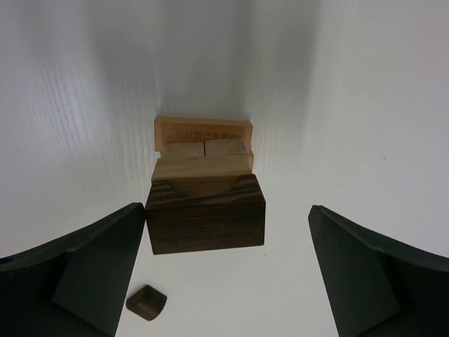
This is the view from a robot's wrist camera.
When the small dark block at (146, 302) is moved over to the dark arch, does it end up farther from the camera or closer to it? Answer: closer
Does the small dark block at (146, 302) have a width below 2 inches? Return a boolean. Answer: true
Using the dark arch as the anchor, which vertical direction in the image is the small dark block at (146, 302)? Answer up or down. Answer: down
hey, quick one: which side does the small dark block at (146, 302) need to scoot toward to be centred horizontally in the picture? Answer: right
